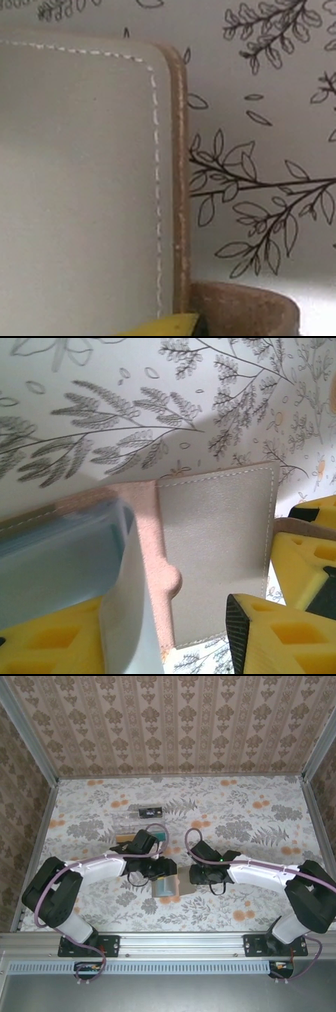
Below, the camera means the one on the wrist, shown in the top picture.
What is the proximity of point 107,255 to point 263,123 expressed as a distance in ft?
0.141

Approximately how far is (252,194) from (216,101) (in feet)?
0.069

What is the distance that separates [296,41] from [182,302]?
0.192 feet

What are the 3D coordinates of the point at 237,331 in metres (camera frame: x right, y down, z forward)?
(0.015, 0.034, 0.125)

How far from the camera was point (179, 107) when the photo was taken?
0.119 meters

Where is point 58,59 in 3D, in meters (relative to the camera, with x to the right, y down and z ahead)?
(-0.022, -0.022, 0.126)

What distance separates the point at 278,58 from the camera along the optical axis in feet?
0.380

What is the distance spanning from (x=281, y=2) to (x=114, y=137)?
0.142ft

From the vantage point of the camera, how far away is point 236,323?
0.125 meters

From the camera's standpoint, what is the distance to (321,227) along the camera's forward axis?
119mm

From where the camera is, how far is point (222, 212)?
12.8 cm

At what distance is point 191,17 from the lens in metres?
0.122

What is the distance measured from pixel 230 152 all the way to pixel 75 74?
35mm

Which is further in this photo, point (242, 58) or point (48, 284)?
point (48, 284)

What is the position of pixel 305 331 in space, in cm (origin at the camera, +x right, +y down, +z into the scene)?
(2.9, 3.5, 12.6)

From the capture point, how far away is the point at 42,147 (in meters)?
0.132

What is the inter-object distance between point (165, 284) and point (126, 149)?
0.029 metres

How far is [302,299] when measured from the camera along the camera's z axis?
12.5cm

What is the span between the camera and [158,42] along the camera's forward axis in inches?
4.87

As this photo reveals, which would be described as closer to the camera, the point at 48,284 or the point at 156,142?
the point at 156,142
